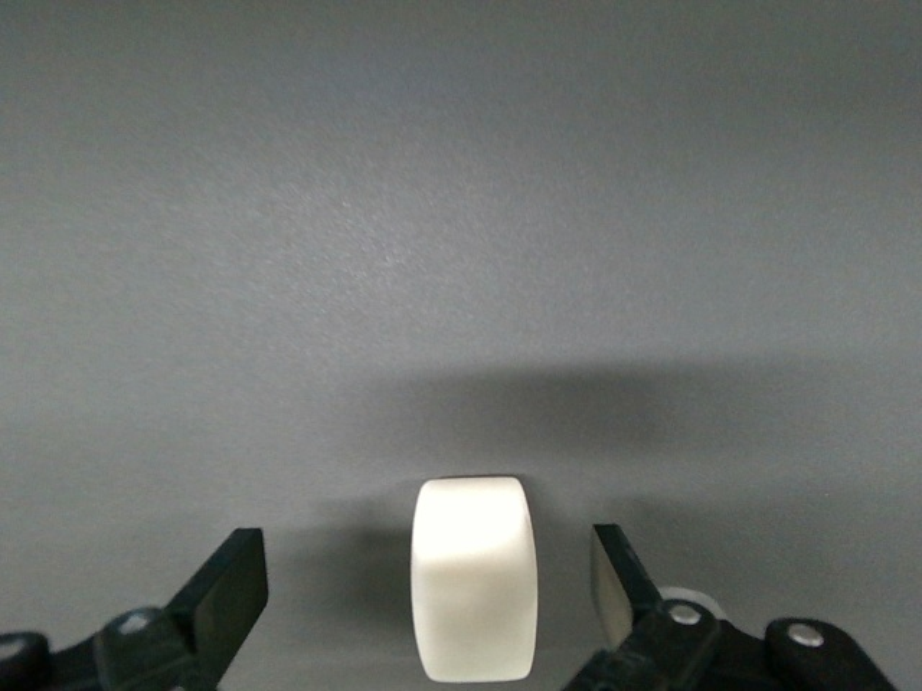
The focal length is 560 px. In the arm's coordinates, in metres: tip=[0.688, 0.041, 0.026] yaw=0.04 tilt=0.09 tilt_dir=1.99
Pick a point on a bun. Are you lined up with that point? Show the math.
Bun: at (476, 599)
Going straight down, the gripper lands at: (430, 562)
Gap right in the picture ≈ 0.014 m
Gap up in the picture ≈ -0.007 m
Picture right, in the arm's axes = (cos(yaw), sin(yaw)) = (cos(0.04), sin(0.04)) = (0.999, 0.040)
Picture up, in the arm's axes = (-sin(yaw), cos(yaw)) = (-0.040, 0.999)
Move = gap right · picture right + gap up · picture up = 0.014 · (0.999, 0.040) + (-0.007) · (-0.040, 0.999) = (0.014, -0.006) m
Goal = tip + move = (0.688, 0.041) + (0.014, -0.006) = (0.702, 0.035) m
Distance to move = √(0.014² + (-0.006)²) = 0.015 m
Lined up (within 0.02 m)? 0.015 < 0.02, so yes
